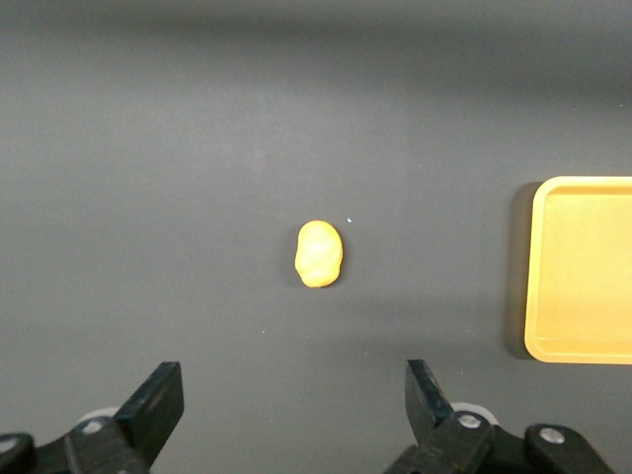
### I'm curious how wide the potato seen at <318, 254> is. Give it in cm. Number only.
6.6

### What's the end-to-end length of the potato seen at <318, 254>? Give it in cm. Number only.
9.4

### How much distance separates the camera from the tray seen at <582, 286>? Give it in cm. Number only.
55.2

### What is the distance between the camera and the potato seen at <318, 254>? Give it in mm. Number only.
520

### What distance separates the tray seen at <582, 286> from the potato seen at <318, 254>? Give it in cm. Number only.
38.8

